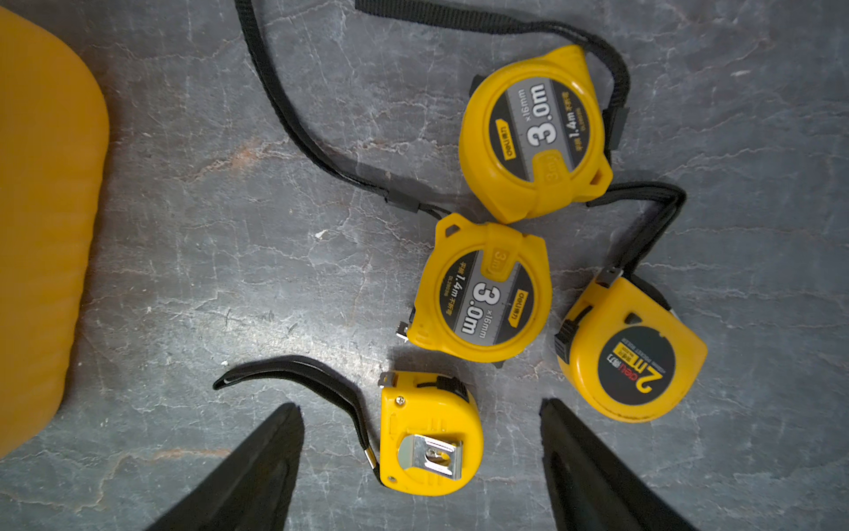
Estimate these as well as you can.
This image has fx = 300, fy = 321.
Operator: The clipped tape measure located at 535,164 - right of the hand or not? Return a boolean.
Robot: true
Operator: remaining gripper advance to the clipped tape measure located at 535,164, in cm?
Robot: 6.1 cm
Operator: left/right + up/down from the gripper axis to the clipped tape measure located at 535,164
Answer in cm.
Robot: 4.6 cm right / 6.5 cm up
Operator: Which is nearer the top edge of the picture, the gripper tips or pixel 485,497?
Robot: the gripper tips
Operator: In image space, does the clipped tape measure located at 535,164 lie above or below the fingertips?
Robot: above
